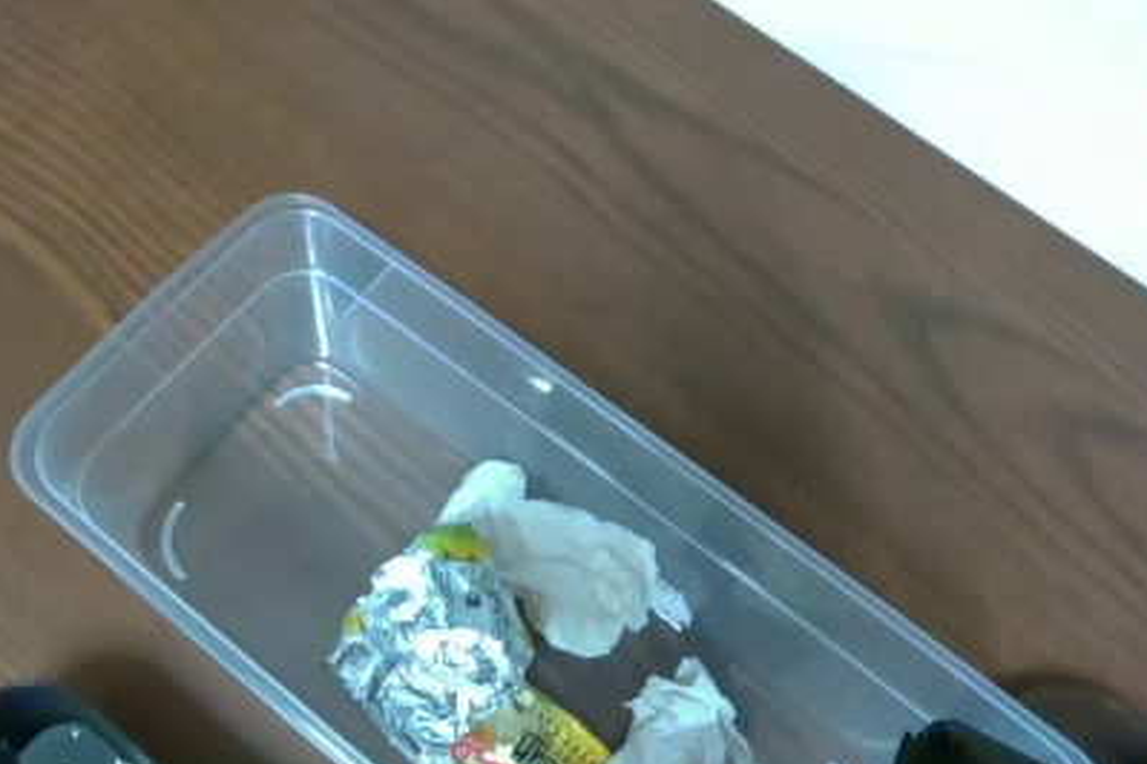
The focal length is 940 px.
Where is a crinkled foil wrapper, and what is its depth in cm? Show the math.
Position in the image: (432, 656)
Edge pixels: (363, 704), (502, 584)
Apparent span = √((502 − 363)² + (704 − 584)²) = 184 px
Physical span ≈ 6.6 cm
Depth = focal length × physical span ÷ apparent span = 940 × 6.6 ÷ 184 = 33.7 cm
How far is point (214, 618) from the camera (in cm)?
35.5
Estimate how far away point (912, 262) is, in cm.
44.9
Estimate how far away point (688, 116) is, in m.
0.470
